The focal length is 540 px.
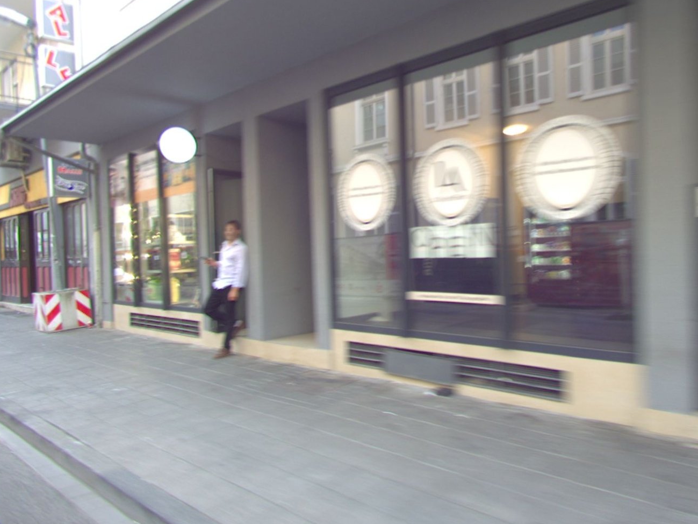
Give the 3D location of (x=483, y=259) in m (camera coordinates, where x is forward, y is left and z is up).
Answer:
(4.73, -1.21, 0.03)

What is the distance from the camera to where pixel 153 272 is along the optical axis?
37.4ft

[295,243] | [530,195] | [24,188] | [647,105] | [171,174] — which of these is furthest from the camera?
[24,188]

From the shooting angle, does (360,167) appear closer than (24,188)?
Yes

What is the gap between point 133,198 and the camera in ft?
32.7

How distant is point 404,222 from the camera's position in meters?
5.31

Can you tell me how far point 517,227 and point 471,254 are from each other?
0.53 metres

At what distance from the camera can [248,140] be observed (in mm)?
7235

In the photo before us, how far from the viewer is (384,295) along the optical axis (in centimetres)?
681

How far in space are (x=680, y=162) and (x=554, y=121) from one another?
1021 mm

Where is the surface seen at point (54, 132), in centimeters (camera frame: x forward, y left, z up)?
(985, 506, 217)

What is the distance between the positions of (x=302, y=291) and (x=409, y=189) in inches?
112

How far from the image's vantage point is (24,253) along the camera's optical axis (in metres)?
16.4

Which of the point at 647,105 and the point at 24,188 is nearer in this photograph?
the point at 647,105

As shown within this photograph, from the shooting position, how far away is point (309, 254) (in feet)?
25.1

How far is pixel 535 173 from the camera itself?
4.25m

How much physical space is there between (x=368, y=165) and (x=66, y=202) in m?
9.82

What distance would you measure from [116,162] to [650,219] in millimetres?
9783

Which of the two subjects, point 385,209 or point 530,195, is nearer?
point 530,195

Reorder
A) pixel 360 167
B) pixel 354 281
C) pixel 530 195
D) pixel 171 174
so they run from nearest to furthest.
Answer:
pixel 530 195, pixel 360 167, pixel 354 281, pixel 171 174

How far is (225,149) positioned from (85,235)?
18.8ft

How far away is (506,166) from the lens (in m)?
4.44

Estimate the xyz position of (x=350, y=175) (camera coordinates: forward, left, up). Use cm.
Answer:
(636, -2, 100)
